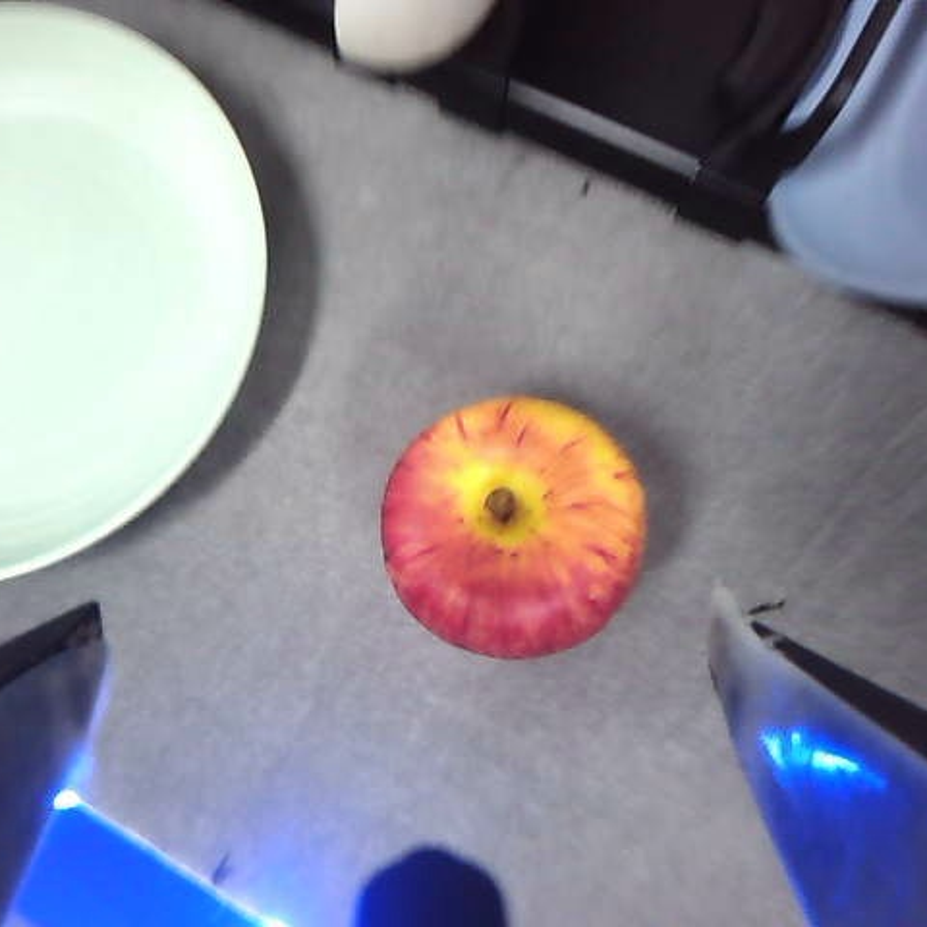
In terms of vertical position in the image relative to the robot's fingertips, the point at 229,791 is further down.
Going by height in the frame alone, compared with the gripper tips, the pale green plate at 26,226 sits higher.
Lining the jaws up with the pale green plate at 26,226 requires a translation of 140 mm left and 37 mm up.
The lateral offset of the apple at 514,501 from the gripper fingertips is 25 mm right.
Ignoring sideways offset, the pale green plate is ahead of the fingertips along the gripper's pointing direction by 208 mm.
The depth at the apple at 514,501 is 224 mm.
